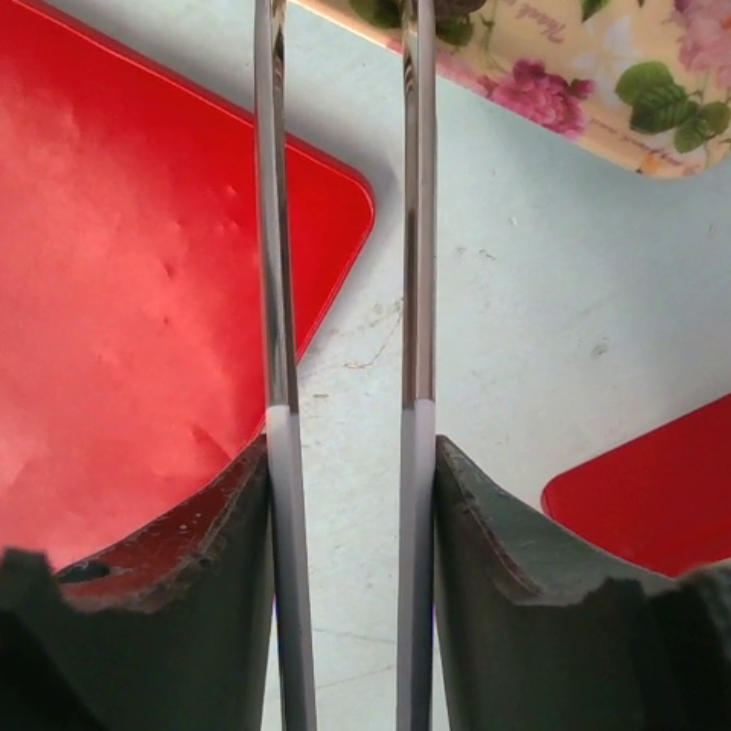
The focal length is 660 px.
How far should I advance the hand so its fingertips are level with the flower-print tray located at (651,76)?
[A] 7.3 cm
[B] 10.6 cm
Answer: B
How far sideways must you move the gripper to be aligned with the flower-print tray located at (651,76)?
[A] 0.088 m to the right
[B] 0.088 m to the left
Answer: A
